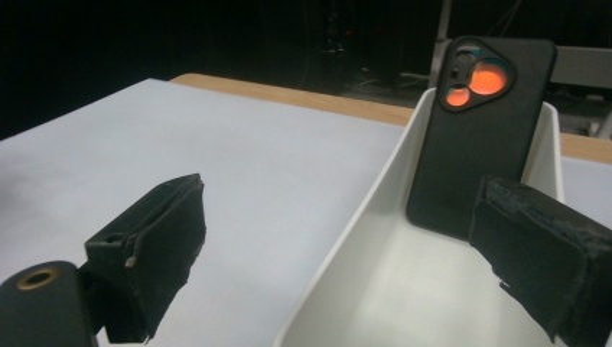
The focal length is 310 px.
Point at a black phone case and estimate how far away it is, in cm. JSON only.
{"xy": [477, 142], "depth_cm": 24.7}
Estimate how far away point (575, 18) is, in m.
1.361
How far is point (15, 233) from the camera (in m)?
0.308
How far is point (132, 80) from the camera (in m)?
1.248
